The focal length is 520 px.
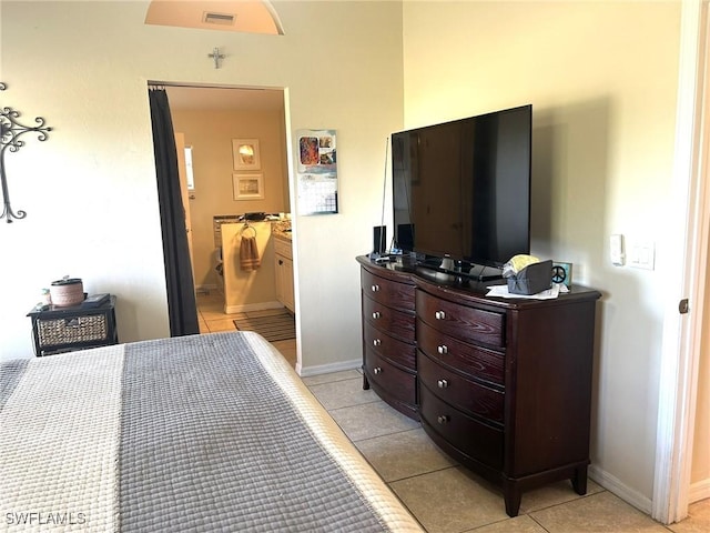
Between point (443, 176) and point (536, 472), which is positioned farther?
point (443, 176)

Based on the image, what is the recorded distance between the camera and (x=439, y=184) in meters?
2.80

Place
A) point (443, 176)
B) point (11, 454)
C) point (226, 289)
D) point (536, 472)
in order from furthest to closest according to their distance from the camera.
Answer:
point (226, 289) → point (443, 176) → point (536, 472) → point (11, 454)

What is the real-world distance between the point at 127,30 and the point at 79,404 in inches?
98.8

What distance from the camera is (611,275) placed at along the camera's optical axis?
7.28 feet

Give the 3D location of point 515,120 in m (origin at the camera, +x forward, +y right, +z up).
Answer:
(2.24, 0.69, 0.63)

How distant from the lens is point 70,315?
2.95 metres

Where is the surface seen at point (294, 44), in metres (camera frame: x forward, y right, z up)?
(3.53, -0.41, 1.50)

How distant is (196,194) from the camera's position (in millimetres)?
6977

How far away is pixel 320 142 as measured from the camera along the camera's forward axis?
3.65 meters

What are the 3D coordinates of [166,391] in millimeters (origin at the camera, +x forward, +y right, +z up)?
(1636, -590, -392)

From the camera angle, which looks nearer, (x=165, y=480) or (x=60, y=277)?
(x=165, y=480)

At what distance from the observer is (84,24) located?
3076 mm

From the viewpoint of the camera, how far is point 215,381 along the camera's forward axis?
5.60 ft

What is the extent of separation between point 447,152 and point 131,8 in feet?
6.95

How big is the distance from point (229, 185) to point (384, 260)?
4.48 metres

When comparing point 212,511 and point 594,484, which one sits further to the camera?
point 594,484

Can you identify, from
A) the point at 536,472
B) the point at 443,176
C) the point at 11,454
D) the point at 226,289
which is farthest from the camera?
the point at 226,289

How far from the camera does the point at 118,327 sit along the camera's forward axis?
132 inches

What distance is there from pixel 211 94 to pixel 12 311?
3439 millimetres

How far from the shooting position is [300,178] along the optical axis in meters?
3.64

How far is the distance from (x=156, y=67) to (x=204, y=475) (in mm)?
2854

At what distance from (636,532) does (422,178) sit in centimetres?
195
